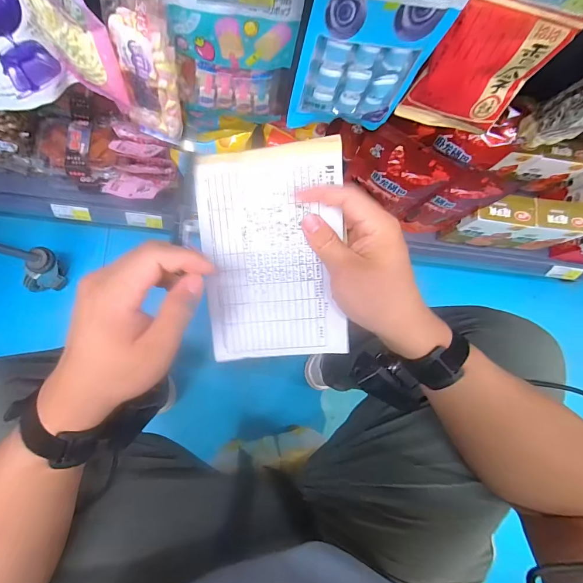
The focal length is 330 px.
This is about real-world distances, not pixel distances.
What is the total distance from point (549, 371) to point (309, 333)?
0.302 meters

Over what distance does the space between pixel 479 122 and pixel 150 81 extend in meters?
0.490

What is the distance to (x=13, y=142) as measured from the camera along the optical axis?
61.8cm

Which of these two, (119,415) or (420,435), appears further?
(420,435)

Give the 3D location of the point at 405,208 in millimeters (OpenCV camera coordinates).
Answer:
(244, -182, 760)

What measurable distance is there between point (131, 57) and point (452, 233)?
0.726 m

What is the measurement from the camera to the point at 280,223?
0.307 m

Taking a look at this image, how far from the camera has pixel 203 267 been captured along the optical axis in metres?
0.241

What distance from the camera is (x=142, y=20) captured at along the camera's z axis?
392 mm

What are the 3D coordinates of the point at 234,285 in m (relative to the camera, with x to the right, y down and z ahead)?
(-0.056, -0.005, 0.312)

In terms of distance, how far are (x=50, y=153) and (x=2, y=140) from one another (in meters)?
0.080

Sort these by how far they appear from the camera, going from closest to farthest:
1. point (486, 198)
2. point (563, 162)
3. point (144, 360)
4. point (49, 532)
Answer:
1. point (144, 360)
2. point (49, 532)
3. point (486, 198)
4. point (563, 162)

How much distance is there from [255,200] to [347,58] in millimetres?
289

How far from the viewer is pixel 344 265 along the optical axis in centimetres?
28.7

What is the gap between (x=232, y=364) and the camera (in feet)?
2.977

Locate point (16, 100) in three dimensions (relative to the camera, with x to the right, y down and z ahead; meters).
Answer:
(-0.438, -0.302, 0.492)

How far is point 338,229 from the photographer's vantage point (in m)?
0.311

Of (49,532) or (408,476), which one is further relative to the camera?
(408,476)

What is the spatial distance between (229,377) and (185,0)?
0.779 m

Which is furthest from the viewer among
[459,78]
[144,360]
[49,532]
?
[459,78]

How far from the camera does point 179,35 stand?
44.0cm

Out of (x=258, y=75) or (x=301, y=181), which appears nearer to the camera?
(x=301, y=181)

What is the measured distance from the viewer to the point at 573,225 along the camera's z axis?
0.760 meters
